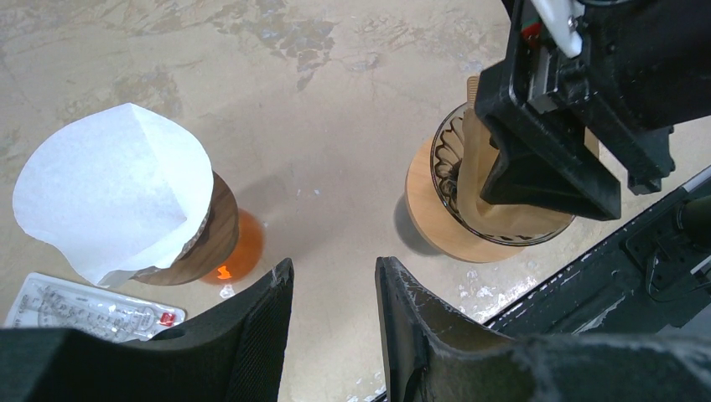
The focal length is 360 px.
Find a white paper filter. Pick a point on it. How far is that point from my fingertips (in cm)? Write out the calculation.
Where the fingertips would meet: at (341, 265), depth ≈ 14.8 cm
White paper filter: at (111, 196), depth ≈ 23.5 cm
Ahead = object depth - fingertip depth = 23.5 - 14.8 = 8.7 cm
Right of the fingertips ≈ -15.6 cm
Down from the fingertips ≈ -3.0 cm
Distance = √(ahead² + right² + down²) = √(8.7² + (-15.6)² + (-3.0)²) = 18.1 cm
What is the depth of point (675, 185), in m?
0.47
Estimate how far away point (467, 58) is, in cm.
50.2
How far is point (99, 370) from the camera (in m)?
0.04
